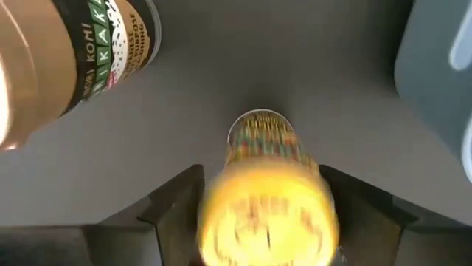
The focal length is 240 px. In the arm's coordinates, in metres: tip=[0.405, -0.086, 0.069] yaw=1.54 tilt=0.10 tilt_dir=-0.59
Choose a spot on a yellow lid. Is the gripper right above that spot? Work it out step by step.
Yellow lid: pixel (268, 225)
Where the gripper would land: (259, 174)
Offset right in the picture ≈ 0.001 m
Offset up in the picture ≈ 0.008 m (as if seen from straight overhead; perspective puts the point's pixel below the landing spot)
Picture right, in the arm's axes = (cos(yaw), sin(yaw)) = (cos(1.54), sin(1.54)) = (0.031, 1.000)
Picture up, in the arm's axes = (-sin(yaw), cos(yaw)) = (-1.000, 0.031)
Move = offset right × picture right + offset up × picture up = 0.001 × (0.031, 1.000) + 0.008 × (-1.000, 0.031) = (-0.008, 0.001) m
New position = tip + move = (0.405, -0.086) + (-0.008, 0.001) = (0.397, -0.085) m
Distance to move = √((-0.008)² + 0.001²) = 0.008 m
Lined up (within 0.02 m)? 0.008 < 0.02, so yes
